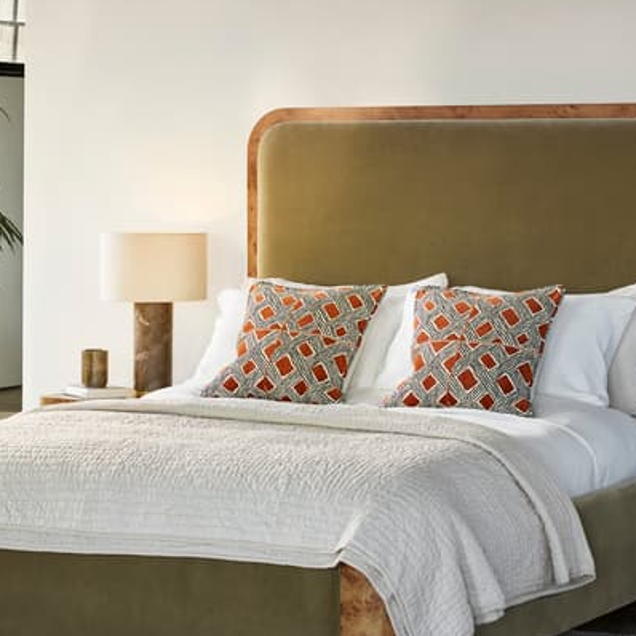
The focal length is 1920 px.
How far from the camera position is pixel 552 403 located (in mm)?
5536

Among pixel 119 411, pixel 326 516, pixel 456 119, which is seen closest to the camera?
pixel 326 516

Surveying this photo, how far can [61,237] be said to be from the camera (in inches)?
274

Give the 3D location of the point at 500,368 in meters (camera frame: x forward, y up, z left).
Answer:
(5.43, -0.14, -0.52)

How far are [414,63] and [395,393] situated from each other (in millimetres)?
1369

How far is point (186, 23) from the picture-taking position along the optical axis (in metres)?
6.72

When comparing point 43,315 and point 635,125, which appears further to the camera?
point 43,315

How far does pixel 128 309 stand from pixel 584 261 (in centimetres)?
176

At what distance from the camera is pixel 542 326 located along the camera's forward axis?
5590 millimetres

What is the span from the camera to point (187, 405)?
17.3 ft

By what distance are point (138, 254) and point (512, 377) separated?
1.53 meters

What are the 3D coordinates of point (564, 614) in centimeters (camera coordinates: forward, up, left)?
(479, -74, -61)

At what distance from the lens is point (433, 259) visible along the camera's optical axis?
6220 millimetres

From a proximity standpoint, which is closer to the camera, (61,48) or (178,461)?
(178,461)

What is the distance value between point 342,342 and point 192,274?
2.93ft

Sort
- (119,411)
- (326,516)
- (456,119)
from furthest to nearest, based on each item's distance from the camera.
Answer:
(456,119)
(119,411)
(326,516)

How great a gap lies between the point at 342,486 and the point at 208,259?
102 inches

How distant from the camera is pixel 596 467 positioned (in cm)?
516

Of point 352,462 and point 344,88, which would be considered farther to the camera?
point 344,88

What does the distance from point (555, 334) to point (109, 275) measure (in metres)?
1.58

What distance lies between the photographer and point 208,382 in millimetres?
5767

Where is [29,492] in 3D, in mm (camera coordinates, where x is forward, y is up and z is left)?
(4475, -407, 672)

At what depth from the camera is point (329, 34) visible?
650 cm
